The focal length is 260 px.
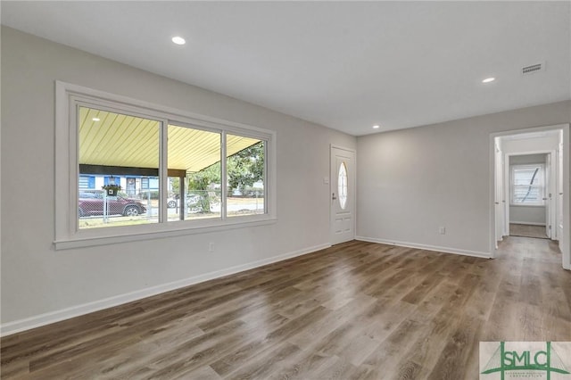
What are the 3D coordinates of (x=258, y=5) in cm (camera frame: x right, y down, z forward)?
(-20, -138, 192)

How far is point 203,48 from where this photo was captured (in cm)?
251

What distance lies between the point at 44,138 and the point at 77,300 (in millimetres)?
1578

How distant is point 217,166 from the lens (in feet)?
12.5

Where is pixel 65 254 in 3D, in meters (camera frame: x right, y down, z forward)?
(-2.12, 0.62, 2.47)

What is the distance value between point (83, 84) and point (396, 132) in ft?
18.2

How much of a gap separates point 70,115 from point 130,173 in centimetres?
78

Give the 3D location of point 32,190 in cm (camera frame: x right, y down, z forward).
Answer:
(-228, 0, 231)

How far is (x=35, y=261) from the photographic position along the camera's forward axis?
2316mm

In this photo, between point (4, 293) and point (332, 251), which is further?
point (332, 251)

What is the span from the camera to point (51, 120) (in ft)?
7.89

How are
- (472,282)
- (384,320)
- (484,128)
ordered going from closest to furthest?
(384,320) < (472,282) < (484,128)

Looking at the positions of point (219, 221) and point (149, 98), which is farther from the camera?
point (219, 221)

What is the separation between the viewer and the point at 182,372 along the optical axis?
1.74 m

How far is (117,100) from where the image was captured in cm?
278

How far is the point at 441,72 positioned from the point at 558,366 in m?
2.86

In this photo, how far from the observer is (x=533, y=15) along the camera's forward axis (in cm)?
202

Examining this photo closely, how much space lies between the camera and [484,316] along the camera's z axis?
2.49m

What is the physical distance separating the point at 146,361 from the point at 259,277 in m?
1.87

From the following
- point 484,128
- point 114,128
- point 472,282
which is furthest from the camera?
point 484,128

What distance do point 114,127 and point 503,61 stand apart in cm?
430

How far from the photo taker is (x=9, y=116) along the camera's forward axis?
221 cm

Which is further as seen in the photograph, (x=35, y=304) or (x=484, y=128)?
(x=484, y=128)
